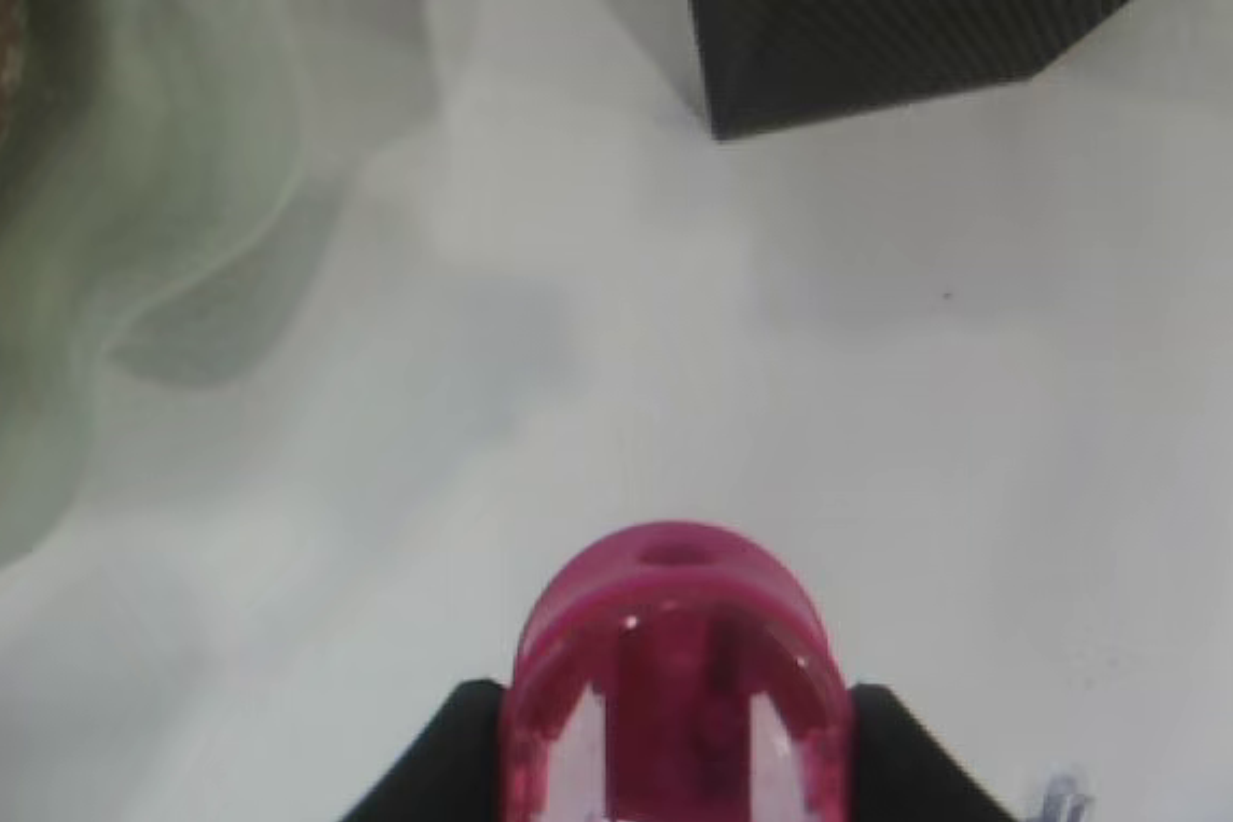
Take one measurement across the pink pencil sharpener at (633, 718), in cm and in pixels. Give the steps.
Real span ~ 3.4 cm
Edges: (503, 718), (850, 718)
Apparent span = 850 - 503 = 347 px
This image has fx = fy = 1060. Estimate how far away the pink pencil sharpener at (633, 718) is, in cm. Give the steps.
Depth = focal length * real span / apparent span = 1060 * 3.4 / 347 = 10.4 cm
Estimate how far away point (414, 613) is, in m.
0.228
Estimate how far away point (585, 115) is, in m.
0.225
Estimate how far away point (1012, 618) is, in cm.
23.8
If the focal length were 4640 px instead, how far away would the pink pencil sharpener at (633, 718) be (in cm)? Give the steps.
Depth = focal length * real span / apparent span = 4640 * 3.4 / 347 = 45.5 cm
